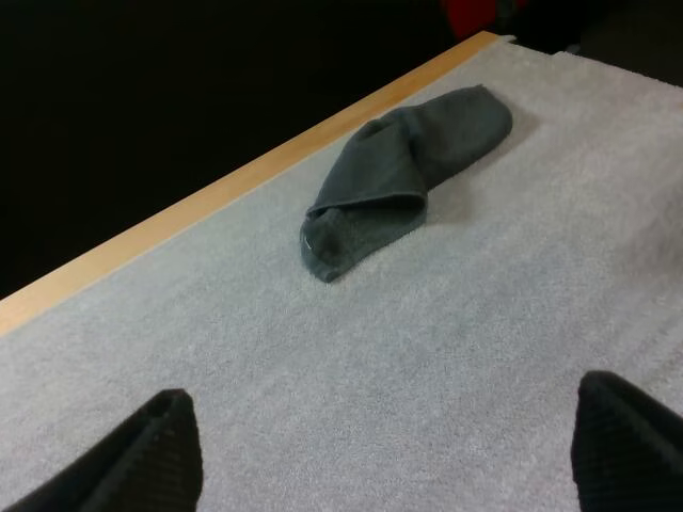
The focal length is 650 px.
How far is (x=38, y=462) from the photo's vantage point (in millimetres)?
511

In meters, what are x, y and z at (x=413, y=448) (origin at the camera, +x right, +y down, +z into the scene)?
(0.041, 0.127, 0.457)

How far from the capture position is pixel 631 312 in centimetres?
50.4

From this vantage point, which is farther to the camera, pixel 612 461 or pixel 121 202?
pixel 121 202

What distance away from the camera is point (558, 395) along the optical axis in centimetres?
46.5

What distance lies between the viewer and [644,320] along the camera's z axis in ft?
1.63

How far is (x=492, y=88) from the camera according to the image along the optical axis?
79.1 cm

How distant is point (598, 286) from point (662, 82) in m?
0.33

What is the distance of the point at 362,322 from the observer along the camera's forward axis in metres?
0.55

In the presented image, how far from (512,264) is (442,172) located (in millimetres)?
142

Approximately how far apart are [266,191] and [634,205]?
0.37 m

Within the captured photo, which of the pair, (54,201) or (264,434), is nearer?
(264,434)

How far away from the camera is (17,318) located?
0.64m

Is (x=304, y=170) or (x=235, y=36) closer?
(x=304, y=170)

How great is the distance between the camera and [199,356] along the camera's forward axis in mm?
559

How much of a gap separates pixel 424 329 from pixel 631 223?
0.686 ft

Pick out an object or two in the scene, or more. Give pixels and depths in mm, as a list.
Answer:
- crumpled towel (400, 181): 616 mm

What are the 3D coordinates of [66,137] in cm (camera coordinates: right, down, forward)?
(-34.0, -15.4, 77.3)
